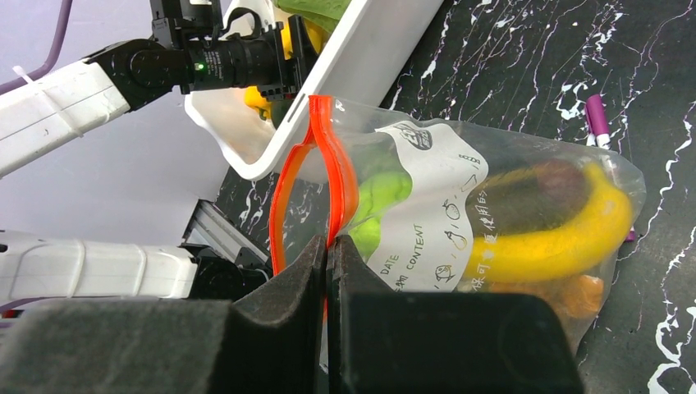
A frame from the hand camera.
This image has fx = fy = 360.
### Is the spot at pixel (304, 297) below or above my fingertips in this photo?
In the photo, the spot at pixel (304, 297) is below the fingertips.

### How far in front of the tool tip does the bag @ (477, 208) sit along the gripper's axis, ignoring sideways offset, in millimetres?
The approach depth from the fingertips to the bag @ (477, 208) is about 35 mm.

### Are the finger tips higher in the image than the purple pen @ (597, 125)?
No.

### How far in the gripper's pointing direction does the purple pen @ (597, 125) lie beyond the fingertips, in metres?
The purple pen @ (597, 125) lies ahead of the gripper tips, along the gripper axis, by 0.178 m.

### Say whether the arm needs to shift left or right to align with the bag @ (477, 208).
Relative to my fingers, the bag @ (477, 208) is on my right.

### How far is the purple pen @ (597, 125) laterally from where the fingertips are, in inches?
Taken left-right from the claw, the purple pen @ (597, 125) is located 9.6 in to the right.

